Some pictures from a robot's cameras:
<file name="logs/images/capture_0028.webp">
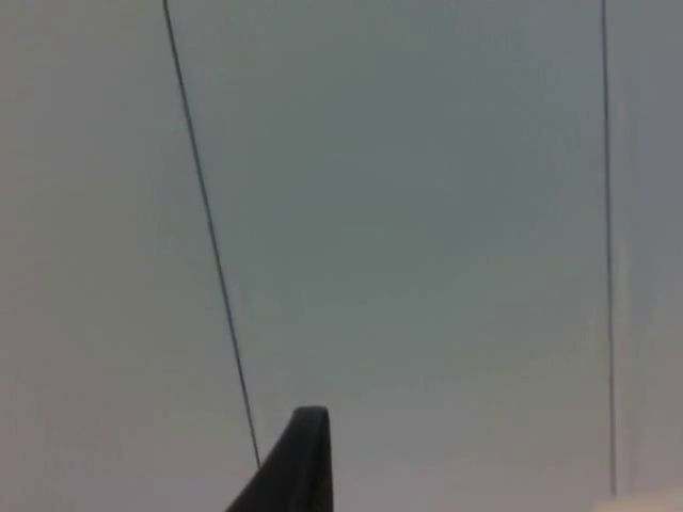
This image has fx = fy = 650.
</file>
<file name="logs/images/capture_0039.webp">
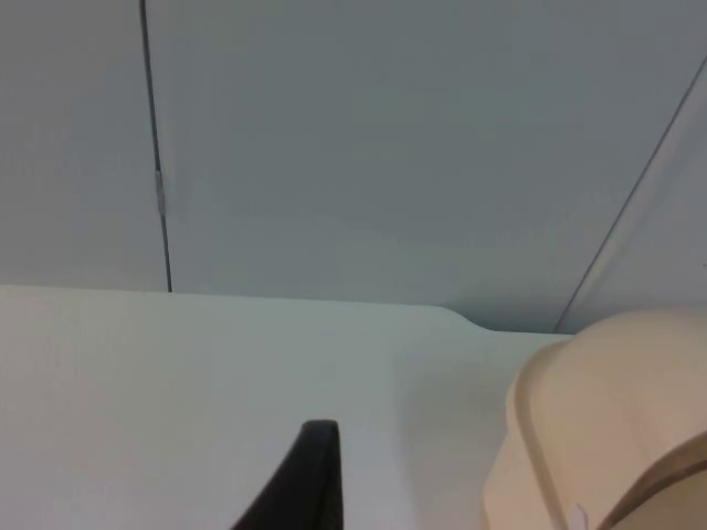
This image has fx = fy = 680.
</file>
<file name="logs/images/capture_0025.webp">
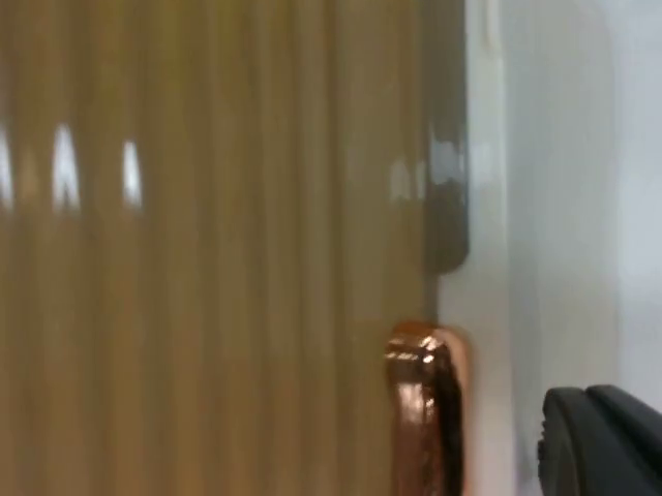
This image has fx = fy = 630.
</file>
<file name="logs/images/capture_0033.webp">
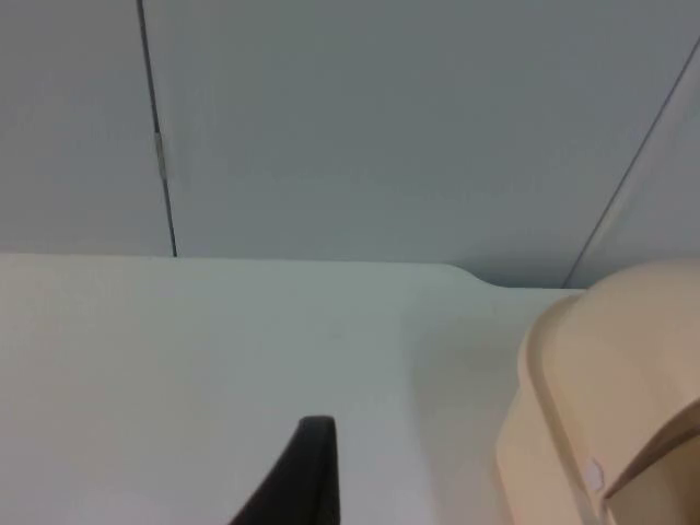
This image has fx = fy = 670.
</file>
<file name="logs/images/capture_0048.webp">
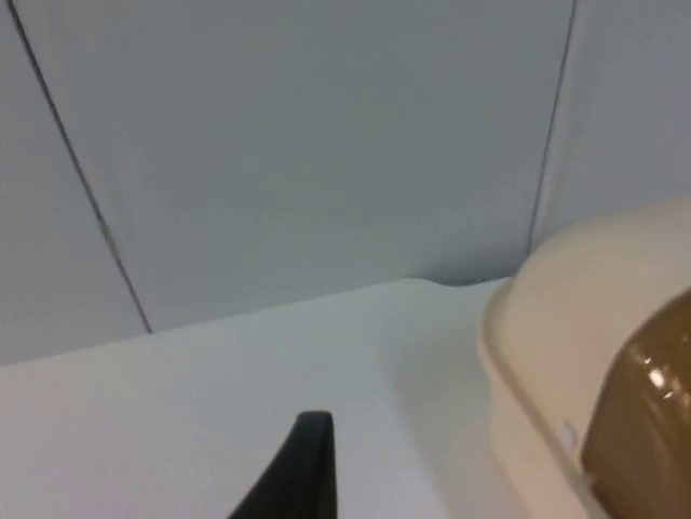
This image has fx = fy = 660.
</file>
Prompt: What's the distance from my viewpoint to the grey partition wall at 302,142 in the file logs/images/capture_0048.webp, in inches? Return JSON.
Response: {"estimate_in": 21.6}

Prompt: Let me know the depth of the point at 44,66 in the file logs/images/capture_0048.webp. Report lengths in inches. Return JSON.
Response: {"estimate_in": 18.0}

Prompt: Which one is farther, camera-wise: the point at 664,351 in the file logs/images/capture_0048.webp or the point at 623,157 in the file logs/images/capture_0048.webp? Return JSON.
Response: {"estimate": "point at 623,157 in the file logs/images/capture_0048.webp"}

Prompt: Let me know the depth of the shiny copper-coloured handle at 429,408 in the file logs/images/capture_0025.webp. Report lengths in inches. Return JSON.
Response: {"estimate_in": 4.9}

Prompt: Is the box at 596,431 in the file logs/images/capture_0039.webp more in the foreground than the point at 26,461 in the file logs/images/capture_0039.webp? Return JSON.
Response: {"estimate": true}

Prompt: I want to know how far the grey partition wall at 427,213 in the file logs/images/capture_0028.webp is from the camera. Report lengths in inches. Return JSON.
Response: {"estimate_in": 24.5}

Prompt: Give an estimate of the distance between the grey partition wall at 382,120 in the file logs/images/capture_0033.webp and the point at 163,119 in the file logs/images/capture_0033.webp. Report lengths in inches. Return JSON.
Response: {"estimate_in": 6.7}

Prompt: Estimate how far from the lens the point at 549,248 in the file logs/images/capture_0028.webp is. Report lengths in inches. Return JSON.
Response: {"estimate_in": 25.5}

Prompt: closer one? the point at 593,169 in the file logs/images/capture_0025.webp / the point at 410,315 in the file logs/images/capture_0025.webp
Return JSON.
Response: {"estimate": "point at 410,315 in the file logs/images/capture_0025.webp"}

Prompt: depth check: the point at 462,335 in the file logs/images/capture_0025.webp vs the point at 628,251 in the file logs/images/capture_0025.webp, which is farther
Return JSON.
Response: {"estimate": "point at 628,251 in the file logs/images/capture_0025.webp"}

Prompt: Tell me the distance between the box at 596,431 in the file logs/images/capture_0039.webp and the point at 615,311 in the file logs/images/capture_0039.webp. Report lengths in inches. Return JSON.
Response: {"estimate_in": 14.2}

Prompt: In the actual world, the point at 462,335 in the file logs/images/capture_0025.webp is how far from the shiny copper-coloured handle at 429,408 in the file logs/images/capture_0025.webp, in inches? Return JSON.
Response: {"estimate_in": 0.6}

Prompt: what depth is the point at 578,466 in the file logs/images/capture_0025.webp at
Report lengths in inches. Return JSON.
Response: {"estimate_in": 3.6}

